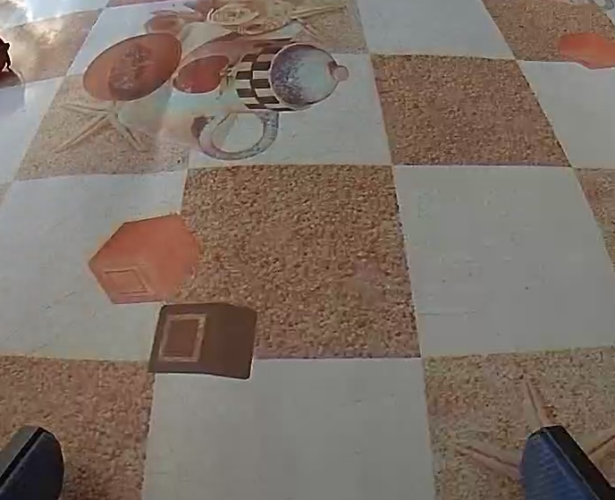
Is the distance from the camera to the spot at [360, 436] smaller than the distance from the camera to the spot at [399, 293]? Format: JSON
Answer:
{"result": true}
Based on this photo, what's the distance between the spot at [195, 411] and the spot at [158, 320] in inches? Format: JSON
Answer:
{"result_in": 1.1}
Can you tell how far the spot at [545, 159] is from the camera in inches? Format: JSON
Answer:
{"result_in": 6.6}
